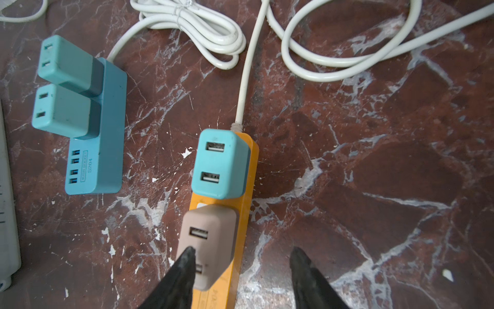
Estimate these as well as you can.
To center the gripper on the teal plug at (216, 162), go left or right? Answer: Left, that's it.
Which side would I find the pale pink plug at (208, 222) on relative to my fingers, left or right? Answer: Left, that's it.
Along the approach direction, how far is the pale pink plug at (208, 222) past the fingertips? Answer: Close to 14 millimeters.
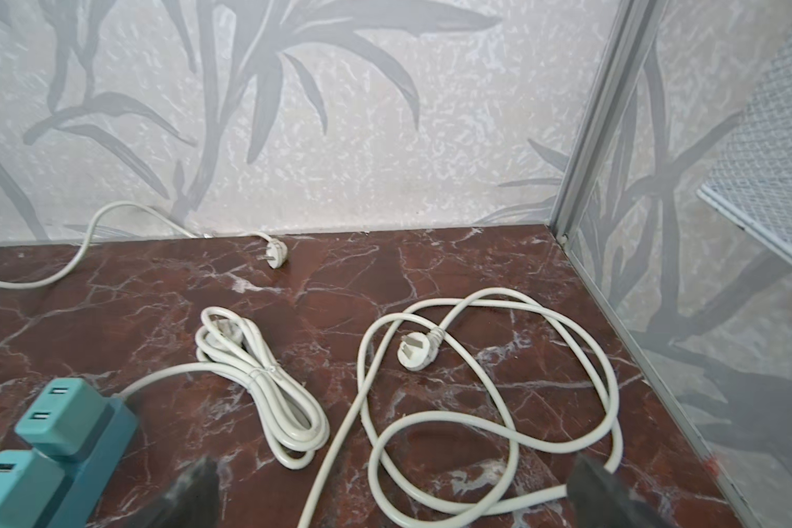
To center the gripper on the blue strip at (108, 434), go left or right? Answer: Left, that's it.
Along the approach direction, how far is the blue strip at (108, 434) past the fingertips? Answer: Close to 138 millimeters.
